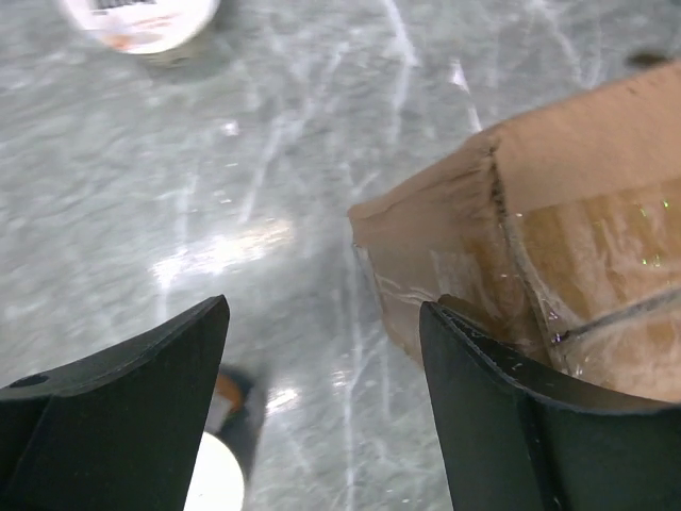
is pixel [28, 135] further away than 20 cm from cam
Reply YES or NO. YES
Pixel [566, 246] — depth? Roughly 10.0 cm
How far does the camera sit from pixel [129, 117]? Roughly 30.0 cm
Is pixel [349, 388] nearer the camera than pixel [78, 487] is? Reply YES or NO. NO
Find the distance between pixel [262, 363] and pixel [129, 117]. Roughly 20.4 cm
